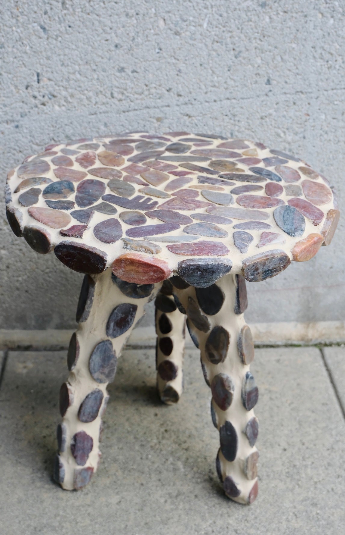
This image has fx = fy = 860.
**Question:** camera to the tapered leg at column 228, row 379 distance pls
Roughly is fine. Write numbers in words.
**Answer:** one thousand sixty-eight millimetres

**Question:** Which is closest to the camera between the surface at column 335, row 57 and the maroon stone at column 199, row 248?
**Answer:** the maroon stone at column 199, row 248

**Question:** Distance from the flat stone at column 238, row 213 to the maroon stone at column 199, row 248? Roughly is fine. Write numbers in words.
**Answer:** ninety-three millimetres

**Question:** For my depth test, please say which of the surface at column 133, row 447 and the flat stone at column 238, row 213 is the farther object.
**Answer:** the surface at column 133, row 447

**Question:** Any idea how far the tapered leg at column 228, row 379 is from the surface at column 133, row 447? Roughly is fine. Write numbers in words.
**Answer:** two hundred twenty-six millimetres

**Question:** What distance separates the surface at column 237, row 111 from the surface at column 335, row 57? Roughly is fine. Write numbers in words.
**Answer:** one hundred sixty-four millimetres

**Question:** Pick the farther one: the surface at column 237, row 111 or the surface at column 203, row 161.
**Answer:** the surface at column 237, row 111

